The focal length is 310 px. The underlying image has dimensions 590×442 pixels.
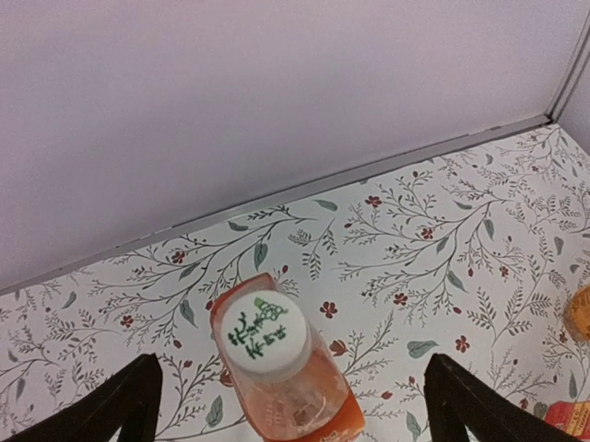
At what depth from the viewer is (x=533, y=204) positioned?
35.8cm

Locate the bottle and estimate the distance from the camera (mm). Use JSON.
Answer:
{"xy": [304, 410], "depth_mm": 121}

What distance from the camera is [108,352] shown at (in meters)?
0.272

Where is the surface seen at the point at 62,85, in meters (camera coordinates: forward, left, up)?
(0.196, 0.190, 0.109)

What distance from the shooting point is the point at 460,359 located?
0.255 meters

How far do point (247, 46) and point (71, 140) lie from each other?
0.182 metres

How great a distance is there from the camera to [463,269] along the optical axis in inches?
12.28

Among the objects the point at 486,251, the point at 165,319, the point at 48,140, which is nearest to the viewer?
the point at 48,140

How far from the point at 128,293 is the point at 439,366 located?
0.327m

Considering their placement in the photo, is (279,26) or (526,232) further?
(526,232)

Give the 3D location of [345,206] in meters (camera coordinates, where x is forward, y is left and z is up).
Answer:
(0.369, -0.063, 0.012)

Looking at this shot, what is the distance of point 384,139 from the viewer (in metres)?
0.394

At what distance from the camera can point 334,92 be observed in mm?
312

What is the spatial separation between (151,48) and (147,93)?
4.2 cm

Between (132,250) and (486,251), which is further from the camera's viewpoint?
(132,250)

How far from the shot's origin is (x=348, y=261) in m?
0.327

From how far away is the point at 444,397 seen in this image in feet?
0.247

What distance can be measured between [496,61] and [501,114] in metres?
0.137
